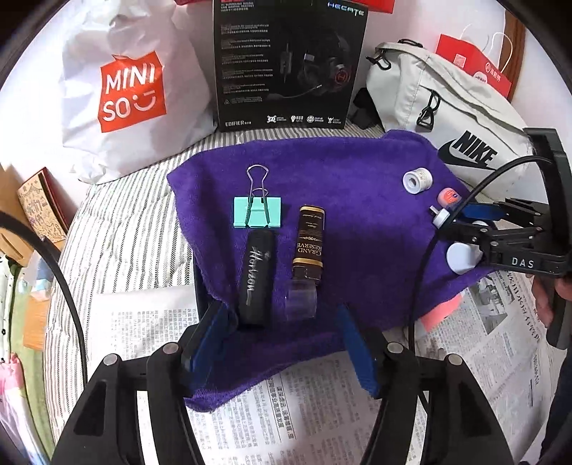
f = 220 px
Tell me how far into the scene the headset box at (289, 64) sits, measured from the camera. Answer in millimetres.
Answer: Depth: 226 millimetres.
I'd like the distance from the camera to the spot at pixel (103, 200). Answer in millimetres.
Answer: It's roughly 220 millimetres from the lens.
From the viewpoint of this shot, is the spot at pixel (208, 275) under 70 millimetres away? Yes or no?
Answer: no
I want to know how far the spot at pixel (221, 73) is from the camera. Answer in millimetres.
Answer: I'd estimate 221 millimetres.
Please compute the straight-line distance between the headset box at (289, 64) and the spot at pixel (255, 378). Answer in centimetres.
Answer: Somewhere around 35.6 centimetres.
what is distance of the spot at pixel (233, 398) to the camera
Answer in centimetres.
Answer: Maybe 12.1 centimetres.
